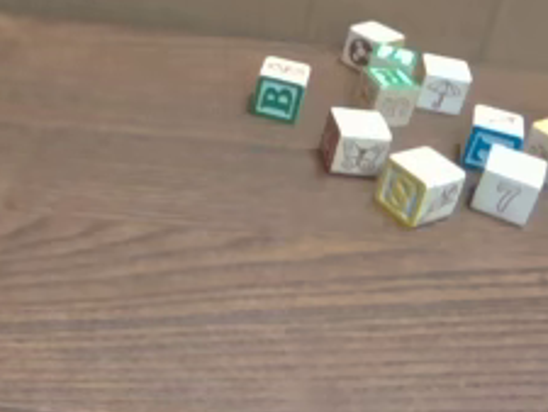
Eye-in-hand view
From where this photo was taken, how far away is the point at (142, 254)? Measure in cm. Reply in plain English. Along the camera's viewing axis, the point at (142, 254) is 38.3 centimetres out.
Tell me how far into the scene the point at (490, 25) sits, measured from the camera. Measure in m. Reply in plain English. The point at (490, 25) appears at a camera distance of 0.664 metres.
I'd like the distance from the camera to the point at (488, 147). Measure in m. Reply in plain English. From the lens, the point at (488, 147) is about 0.507 metres away.
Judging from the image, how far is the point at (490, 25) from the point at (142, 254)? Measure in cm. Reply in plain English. Straight-line distance, the point at (490, 25) to the point at (142, 254): 40.4 centimetres.
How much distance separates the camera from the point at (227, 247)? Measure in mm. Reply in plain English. The point at (227, 247) appears at a camera distance of 404 millimetres.
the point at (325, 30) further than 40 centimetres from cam yep
